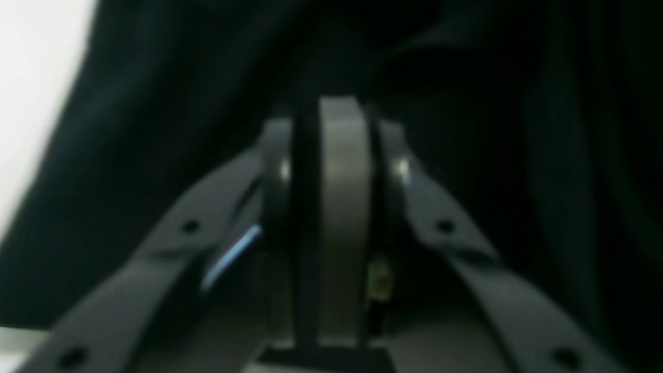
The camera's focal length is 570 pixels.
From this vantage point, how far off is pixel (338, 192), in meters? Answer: 0.096 m
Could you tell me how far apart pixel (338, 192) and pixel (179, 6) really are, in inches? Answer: 5.0 in
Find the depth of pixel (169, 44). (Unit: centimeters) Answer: 18.9 cm
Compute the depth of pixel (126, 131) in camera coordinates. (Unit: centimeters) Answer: 18.3 cm
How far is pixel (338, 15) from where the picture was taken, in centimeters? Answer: 19.1 cm
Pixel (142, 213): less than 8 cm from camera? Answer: No
